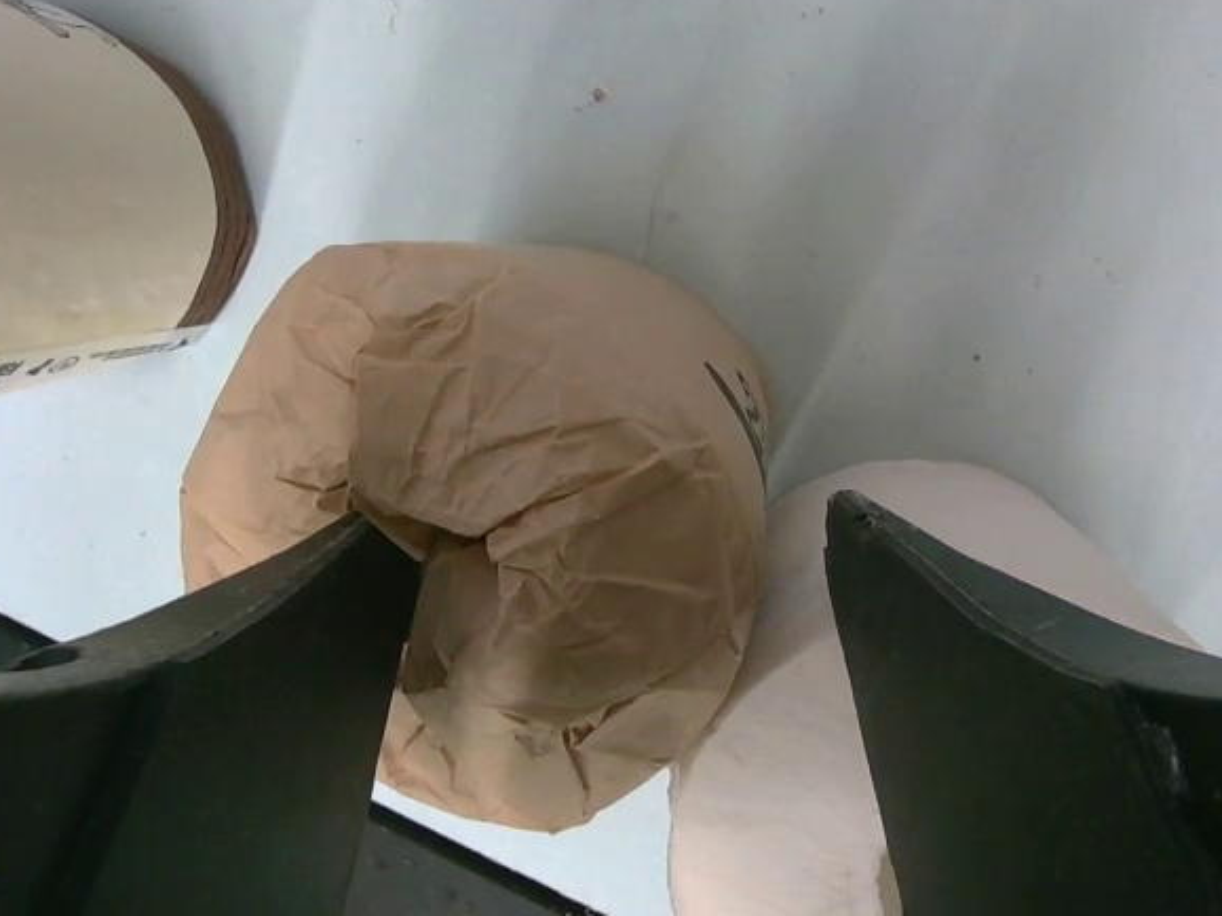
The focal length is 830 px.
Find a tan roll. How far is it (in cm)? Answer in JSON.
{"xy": [556, 431], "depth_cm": 11.7}
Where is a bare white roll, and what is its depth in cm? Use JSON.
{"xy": [775, 750], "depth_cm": 14.5}
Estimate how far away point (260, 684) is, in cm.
8.7
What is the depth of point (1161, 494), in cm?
22.0
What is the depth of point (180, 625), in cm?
8.6
